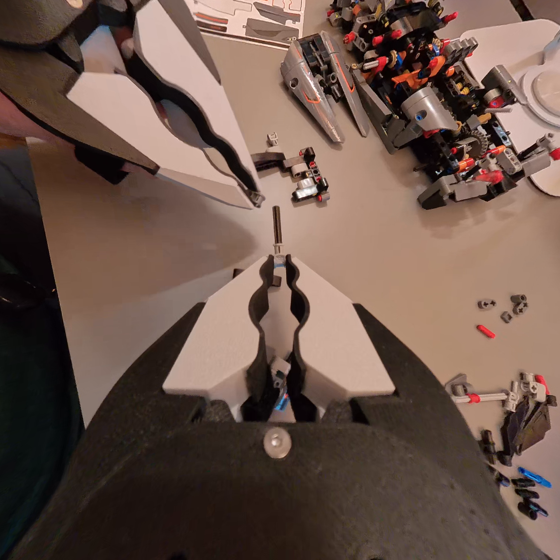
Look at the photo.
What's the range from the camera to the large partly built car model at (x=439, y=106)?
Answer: 19.8 cm
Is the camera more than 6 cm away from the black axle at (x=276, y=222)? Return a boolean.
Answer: true
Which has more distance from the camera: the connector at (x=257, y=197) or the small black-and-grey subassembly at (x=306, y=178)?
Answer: the small black-and-grey subassembly
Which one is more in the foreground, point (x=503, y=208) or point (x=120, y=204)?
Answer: point (x=120, y=204)
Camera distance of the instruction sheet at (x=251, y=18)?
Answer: 25.5 cm
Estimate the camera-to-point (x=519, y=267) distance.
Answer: 23.0 cm
